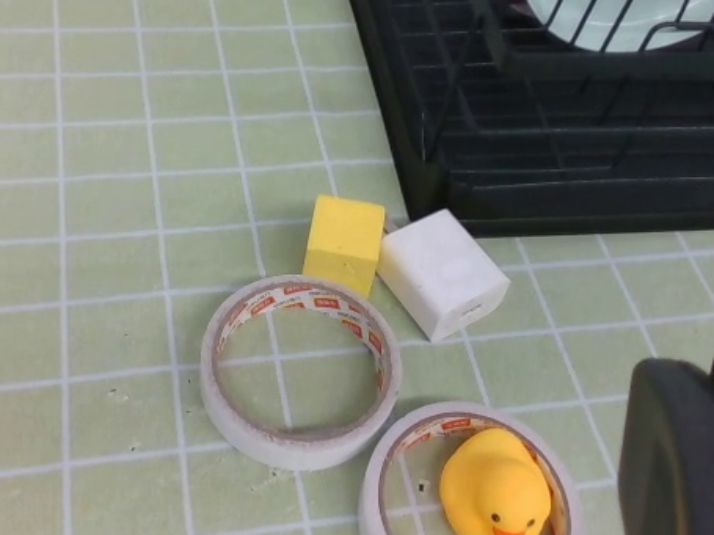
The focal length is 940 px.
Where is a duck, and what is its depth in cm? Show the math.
Pixel: (496, 496)
Edges: (451, 524), (539, 465)
Size in pixels = sqrt((539 - 451)**2 + (524 - 465)**2) = 106 px
True size ~ 4.6 cm
Depth = focal length * true size / size in pixels = 940 * 4.6 / 106 = 40.8 cm
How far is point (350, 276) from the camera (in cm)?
47.4
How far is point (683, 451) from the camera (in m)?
0.089
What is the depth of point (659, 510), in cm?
9.9
